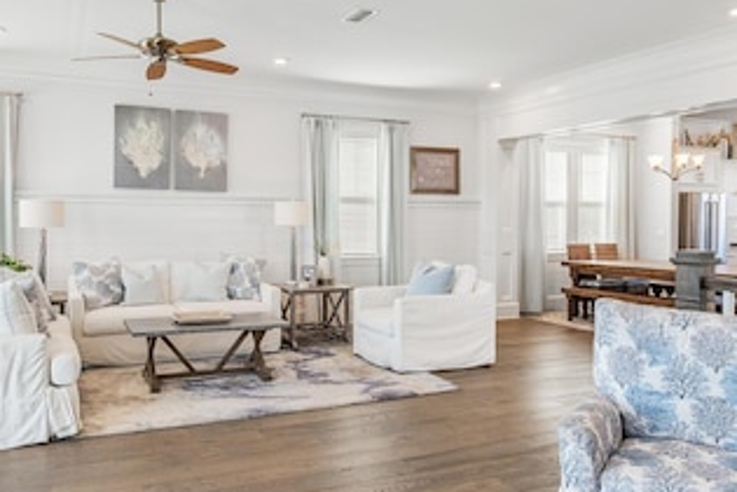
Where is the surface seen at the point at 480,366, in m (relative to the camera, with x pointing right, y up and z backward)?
(0.92, -1.02, -5.59)

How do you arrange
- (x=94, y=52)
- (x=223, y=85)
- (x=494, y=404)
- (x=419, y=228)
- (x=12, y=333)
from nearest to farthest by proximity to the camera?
(x=12, y=333) < (x=494, y=404) < (x=94, y=52) < (x=223, y=85) < (x=419, y=228)

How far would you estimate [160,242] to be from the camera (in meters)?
6.37

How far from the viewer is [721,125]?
32.2 feet

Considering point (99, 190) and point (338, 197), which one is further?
point (338, 197)

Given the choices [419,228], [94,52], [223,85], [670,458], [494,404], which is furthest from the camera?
[419,228]

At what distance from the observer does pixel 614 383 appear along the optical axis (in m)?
2.71

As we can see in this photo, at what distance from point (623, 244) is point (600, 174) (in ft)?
3.52

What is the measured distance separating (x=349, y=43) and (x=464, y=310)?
2.49 meters

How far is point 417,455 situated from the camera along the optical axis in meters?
3.51

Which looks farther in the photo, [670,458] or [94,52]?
[94,52]

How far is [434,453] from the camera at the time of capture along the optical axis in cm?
355

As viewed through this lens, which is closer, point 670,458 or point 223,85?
point 670,458

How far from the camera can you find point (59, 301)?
532cm

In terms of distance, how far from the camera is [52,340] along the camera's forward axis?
3.93 meters

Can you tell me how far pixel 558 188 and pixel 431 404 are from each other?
5.49m

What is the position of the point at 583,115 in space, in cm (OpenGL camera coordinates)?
(214, 134, -666)

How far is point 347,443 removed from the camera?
3.63m

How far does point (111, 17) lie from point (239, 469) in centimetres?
338

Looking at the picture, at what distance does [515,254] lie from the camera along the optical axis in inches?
338

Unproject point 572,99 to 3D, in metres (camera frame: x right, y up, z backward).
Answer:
(2.09, 1.55, -6.84)

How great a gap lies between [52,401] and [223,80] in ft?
13.4

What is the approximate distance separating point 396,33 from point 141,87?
9.07 ft
